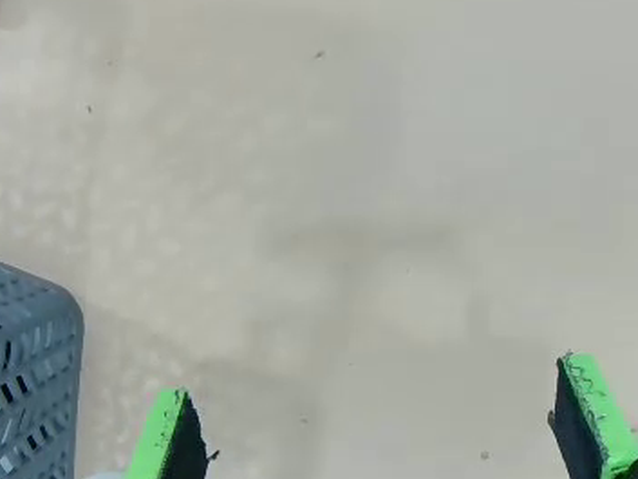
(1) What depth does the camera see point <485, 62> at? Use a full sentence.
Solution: Seen from the camera, point <485, 62> lies at a depth of 26.5 cm.
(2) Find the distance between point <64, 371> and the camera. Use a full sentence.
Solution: The range from the camera to point <64, 371> is 29.7 cm.
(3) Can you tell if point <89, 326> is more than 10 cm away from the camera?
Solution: Yes.
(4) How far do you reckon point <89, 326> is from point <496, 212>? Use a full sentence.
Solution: The straight-line distance between point <89, 326> and point <496, 212> is 20.1 cm.
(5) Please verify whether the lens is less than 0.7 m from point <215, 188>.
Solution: Yes.
